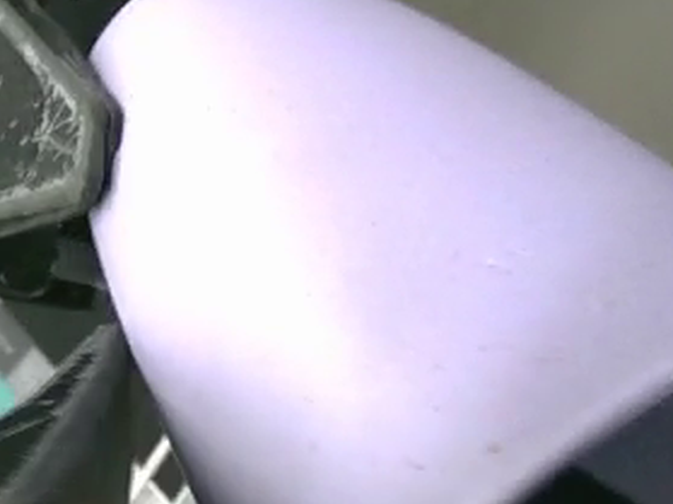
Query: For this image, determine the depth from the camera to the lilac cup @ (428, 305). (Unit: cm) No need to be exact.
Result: 10
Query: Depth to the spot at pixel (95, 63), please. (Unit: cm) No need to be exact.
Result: 15
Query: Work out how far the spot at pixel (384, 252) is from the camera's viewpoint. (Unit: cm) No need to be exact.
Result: 10
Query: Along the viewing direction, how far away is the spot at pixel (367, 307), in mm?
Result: 99
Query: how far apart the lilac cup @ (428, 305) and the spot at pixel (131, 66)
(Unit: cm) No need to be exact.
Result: 7
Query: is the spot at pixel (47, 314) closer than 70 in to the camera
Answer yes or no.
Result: Yes.
